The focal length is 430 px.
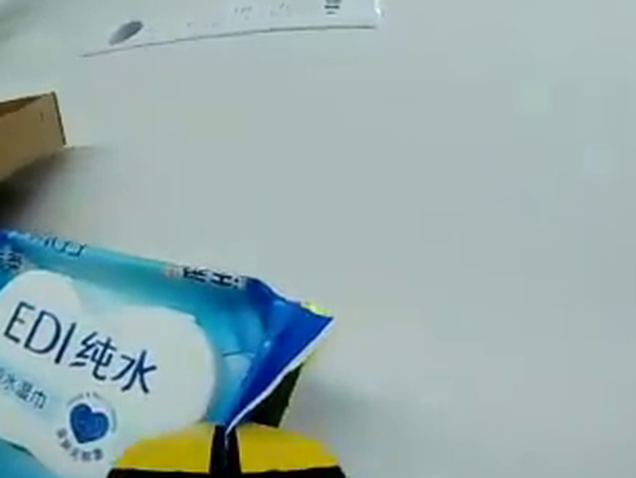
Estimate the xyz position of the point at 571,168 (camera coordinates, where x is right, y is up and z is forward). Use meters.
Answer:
(0.144, 0.037, 0.209)

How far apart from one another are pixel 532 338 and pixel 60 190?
29.6 centimetres

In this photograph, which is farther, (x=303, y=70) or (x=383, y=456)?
(x=303, y=70)

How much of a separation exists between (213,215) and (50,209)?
0.417 feet

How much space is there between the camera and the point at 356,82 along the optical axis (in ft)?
0.88

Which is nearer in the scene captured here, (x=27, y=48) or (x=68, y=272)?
(x=68, y=272)

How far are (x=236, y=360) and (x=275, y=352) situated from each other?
0.049 ft

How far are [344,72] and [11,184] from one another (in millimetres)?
268

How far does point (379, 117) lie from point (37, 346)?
214mm

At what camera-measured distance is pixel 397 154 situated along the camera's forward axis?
0.755 ft

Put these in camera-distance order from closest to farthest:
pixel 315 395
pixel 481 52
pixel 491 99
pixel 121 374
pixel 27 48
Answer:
pixel 121 374 → pixel 315 395 → pixel 491 99 → pixel 481 52 → pixel 27 48

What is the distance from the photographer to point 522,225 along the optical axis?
0.644ft

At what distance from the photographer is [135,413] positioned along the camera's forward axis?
12.0 centimetres

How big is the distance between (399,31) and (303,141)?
131 mm

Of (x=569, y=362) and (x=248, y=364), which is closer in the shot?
(x=248, y=364)

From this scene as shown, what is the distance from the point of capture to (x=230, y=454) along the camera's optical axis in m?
0.10

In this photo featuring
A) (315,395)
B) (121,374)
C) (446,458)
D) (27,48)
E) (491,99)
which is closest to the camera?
(121,374)

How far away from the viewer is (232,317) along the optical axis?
0.443 feet

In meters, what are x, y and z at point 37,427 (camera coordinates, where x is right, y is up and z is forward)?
(-0.096, -0.069, 0.118)

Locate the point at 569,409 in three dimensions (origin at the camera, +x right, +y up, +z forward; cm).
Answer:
(10.9, -6.9, 14.8)

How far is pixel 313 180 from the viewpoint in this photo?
229mm

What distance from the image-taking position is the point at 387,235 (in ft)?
0.67

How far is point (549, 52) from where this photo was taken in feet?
0.86
